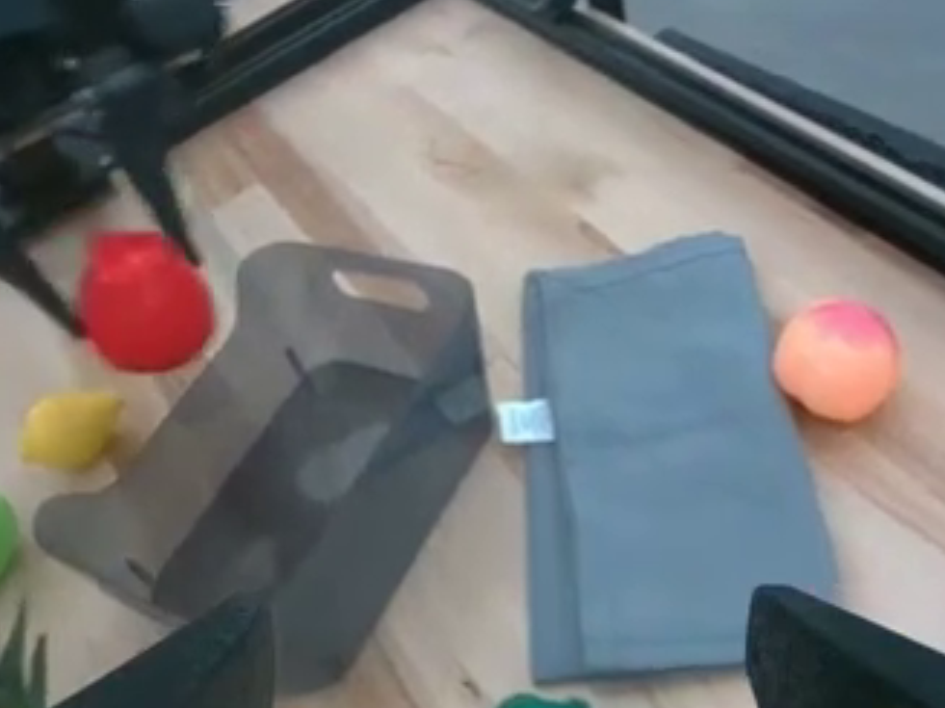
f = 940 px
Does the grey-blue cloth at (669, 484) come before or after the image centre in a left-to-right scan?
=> after
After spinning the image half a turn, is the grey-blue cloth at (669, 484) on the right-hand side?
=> no
